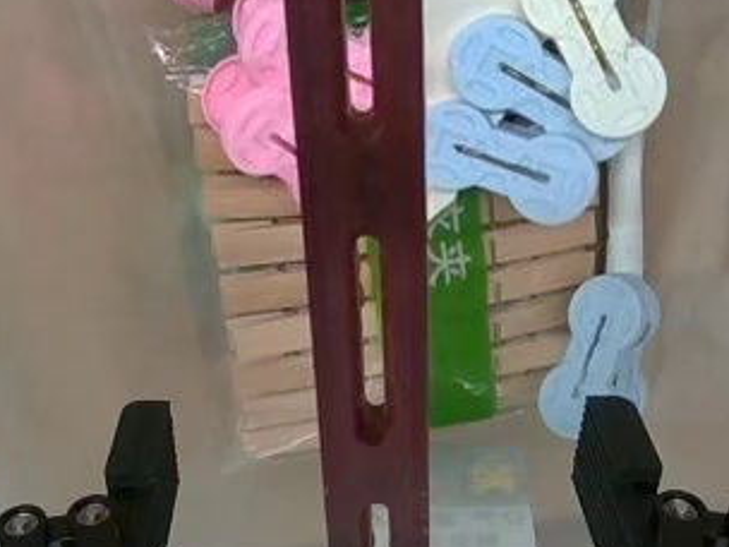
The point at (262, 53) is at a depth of 247 millimetres.
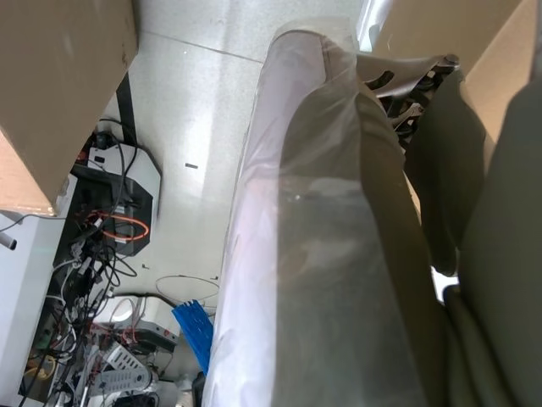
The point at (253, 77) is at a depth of 769 millimetres.
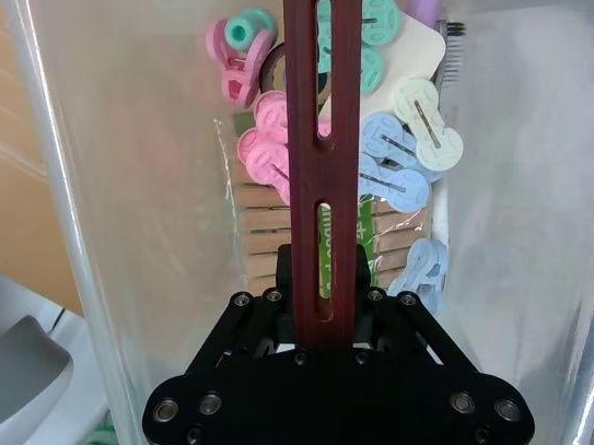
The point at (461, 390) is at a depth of 114 millimetres.
